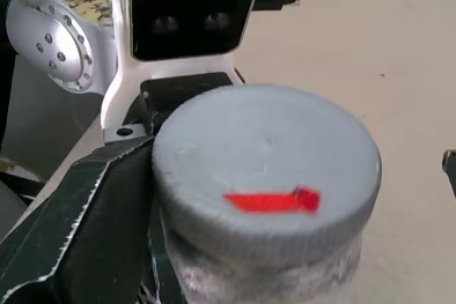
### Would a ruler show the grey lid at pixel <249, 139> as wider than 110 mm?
no

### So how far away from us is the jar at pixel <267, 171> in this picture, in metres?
approximately 0.093 m

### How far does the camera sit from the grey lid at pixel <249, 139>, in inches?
approximately 4.0 in

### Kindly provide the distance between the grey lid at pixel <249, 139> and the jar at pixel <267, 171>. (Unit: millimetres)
approximately 11 mm

